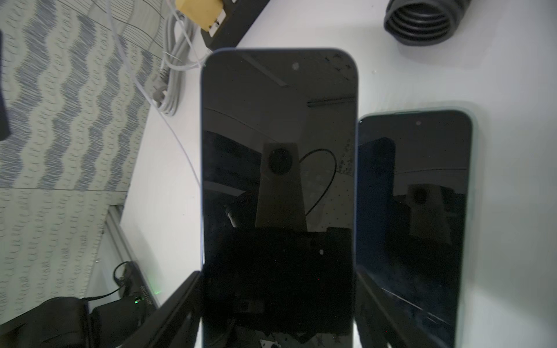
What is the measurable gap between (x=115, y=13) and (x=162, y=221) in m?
0.438

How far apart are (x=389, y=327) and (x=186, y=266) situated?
300 mm

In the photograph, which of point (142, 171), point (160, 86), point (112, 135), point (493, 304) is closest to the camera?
point (493, 304)

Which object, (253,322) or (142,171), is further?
(142,171)

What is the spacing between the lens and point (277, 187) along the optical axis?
8.3cm

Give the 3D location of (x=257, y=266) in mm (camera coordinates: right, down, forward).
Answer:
(-8, 39, 84)

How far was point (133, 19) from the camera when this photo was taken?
0.451 metres

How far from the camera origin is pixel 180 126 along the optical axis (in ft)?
1.175

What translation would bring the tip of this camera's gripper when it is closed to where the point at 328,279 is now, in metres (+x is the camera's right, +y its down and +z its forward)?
(0.022, -0.007, -0.011)

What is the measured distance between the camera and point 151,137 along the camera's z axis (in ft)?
1.402

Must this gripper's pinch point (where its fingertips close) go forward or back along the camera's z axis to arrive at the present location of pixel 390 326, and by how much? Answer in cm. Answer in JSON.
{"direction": "back", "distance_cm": 3.1}

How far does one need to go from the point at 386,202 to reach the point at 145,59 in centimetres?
61.0

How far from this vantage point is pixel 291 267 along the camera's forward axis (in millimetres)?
84

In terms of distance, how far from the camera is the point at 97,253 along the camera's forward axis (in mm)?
550

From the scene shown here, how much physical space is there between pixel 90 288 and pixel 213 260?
0.726 meters

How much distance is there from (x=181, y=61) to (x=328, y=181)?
40.0 centimetres

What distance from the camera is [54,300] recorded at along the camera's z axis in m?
0.265

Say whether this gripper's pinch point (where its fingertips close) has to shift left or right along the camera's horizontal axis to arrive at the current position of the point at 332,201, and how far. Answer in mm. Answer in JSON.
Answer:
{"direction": "right", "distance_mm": 23}

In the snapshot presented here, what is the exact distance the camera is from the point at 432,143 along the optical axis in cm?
13.2

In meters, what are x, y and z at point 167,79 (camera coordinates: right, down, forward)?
(-0.202, -0.159, 0.364)

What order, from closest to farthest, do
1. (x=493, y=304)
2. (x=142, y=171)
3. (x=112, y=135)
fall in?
(x=493, y=304)
(x=142, y=171)
(x=112, y=135)

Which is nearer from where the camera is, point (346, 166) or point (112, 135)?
point (346, 166)

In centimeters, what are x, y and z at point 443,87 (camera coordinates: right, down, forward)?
(12.0, -5.5, 13.9)

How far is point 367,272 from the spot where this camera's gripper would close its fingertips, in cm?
9.0

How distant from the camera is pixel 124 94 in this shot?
0.482 m

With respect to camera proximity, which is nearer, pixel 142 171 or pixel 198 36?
pixel 198 36
